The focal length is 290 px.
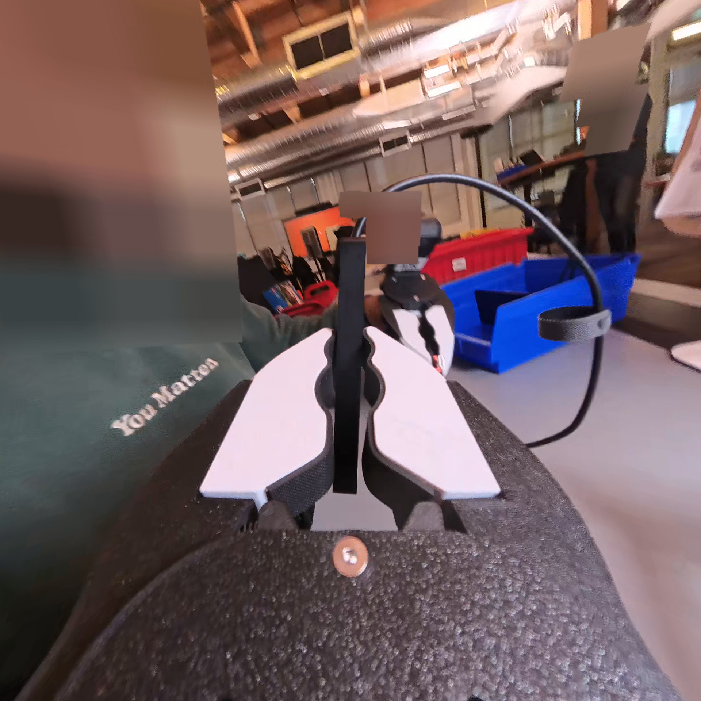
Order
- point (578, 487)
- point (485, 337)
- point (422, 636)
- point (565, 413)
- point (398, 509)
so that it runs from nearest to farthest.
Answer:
point (422, 636), point (398, 509), point (578, 487), point (565, 413), point (485, 337)

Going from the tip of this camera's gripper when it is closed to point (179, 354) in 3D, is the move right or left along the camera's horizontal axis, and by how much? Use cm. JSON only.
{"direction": "left", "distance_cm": 19.6}

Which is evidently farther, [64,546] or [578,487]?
[578,487]

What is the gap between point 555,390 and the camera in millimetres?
365

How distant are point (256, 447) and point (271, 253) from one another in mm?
4547

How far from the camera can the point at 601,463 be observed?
257 mm

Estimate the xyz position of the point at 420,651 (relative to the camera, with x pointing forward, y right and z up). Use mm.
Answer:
(40, 10, -41)

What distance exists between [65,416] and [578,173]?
13.924 ft

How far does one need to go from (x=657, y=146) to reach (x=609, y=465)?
6.488m

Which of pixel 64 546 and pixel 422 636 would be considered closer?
pixel 422 636

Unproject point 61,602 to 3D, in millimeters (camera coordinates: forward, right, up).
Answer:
(200, -196, -171)

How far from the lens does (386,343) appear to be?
11.4 cm

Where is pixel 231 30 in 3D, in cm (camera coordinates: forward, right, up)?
(287.4, -116.5, 312.4)

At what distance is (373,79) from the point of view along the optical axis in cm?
427.6

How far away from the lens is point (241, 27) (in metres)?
2.892

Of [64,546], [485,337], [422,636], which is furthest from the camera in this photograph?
[485,337]

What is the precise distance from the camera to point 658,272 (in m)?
2.610

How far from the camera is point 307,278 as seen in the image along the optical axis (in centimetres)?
471.4

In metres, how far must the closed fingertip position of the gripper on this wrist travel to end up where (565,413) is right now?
0.307

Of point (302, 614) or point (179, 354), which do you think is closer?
point (302, 614)

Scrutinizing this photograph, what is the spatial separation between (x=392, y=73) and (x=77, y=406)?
18.301 ft

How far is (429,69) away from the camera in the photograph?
4.447 m

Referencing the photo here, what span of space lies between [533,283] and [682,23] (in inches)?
245.95

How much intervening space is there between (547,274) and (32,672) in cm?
81.8

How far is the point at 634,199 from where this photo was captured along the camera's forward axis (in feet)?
9.512

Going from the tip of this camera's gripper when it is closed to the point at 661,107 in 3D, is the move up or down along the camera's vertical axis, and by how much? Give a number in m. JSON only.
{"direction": "up", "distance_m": 3.380}

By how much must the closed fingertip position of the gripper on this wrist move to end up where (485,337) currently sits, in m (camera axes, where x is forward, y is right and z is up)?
(0.410, 0.256, 0.015)
